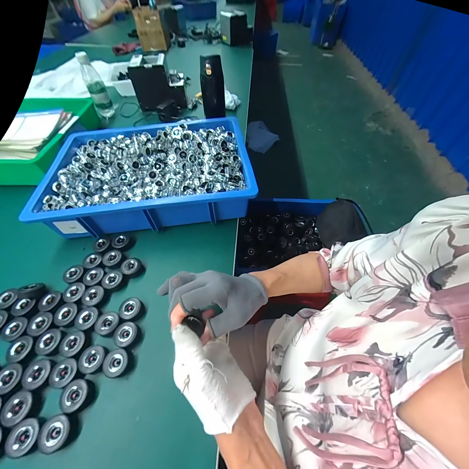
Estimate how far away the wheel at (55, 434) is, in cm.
27.9
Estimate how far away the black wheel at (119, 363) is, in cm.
32.3
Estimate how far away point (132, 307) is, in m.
0.362
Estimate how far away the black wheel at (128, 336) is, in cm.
34.7
